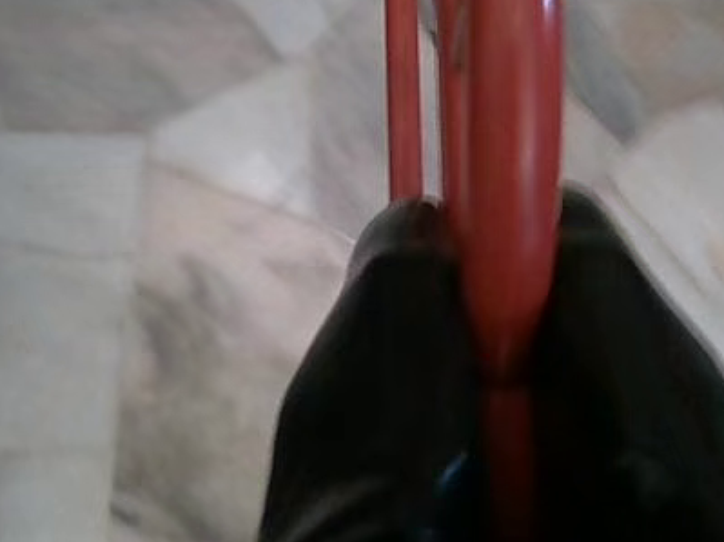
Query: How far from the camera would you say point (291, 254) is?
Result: 72.0 centimetres
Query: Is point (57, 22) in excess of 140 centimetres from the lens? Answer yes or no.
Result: no
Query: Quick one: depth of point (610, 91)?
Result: 75.5 centimetres
